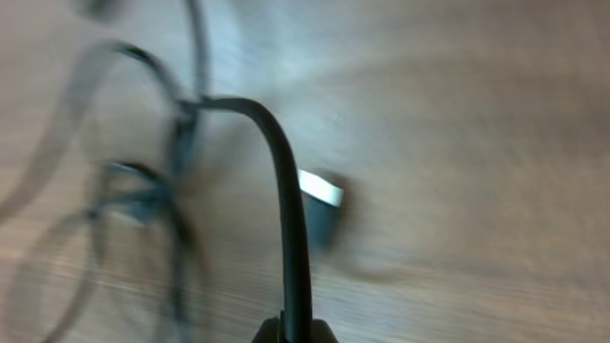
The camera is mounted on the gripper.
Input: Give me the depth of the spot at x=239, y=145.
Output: Approximately 236 millimeters.
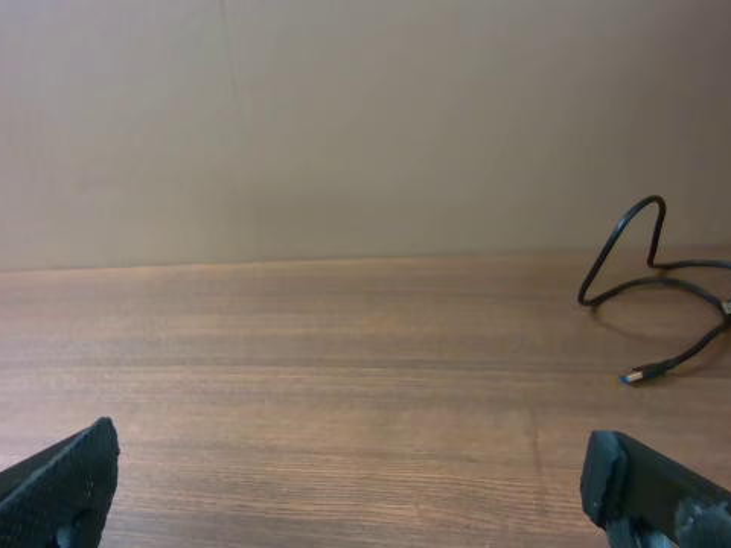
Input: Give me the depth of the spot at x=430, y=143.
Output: Approximately 573 millimeters.
